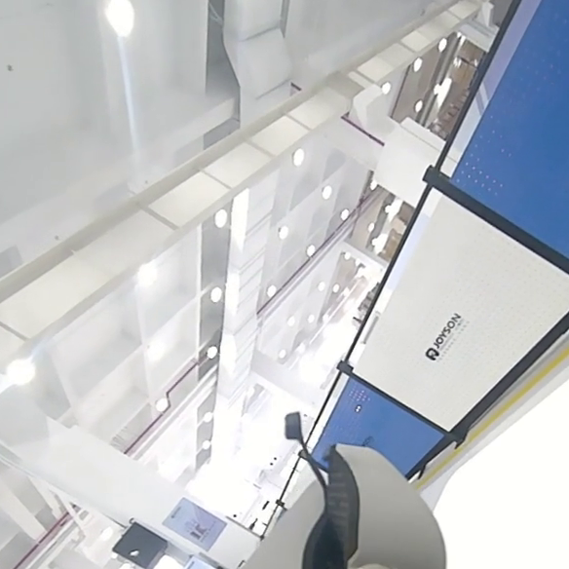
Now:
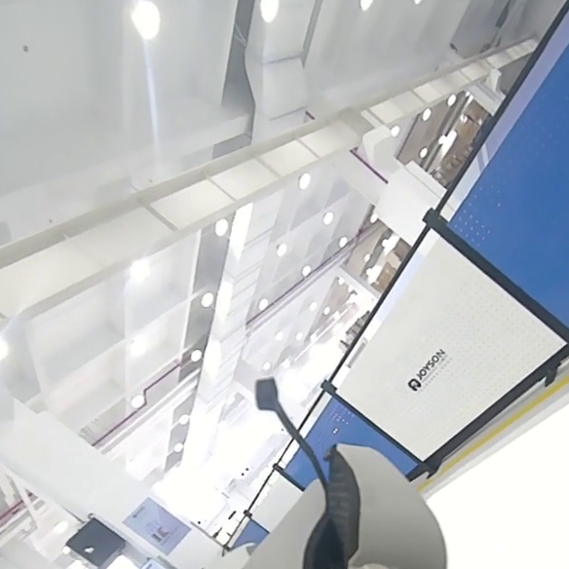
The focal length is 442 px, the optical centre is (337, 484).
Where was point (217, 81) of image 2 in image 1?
[199, 67]
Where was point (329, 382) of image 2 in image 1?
[345, 362]
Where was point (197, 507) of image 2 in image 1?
[231, 501]
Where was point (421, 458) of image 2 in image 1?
[447, 428]
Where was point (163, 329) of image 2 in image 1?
[177, 330]
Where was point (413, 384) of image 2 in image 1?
[431, 353]
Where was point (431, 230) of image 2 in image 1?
[432, 189]
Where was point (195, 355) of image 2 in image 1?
[211, 351]
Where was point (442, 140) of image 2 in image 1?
[437, 90]
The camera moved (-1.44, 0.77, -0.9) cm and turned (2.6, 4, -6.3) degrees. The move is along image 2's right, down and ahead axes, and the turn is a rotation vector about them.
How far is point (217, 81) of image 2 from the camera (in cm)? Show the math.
Same point in image 1: (199, 67)
Lens distortion: small
Without the rotation = (199, 67) rotated by (-2.6, -4, 6.3) degrees = (216, 82)
Disparity in x = 216 - 217 = -1 px, too small to triangulate
Depth ≈ 660.8 cm
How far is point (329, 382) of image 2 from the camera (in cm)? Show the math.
Same point in image 1: (345, 362)
Lens distortion: small
Without the rotation = (345, 362) rotated by (-2.6, -4, 6.3) degrees = (326, 383)
Disparity in x = 326 - 329 = -3 px, too small to triangulate
Depth ≈ 301.3 cm
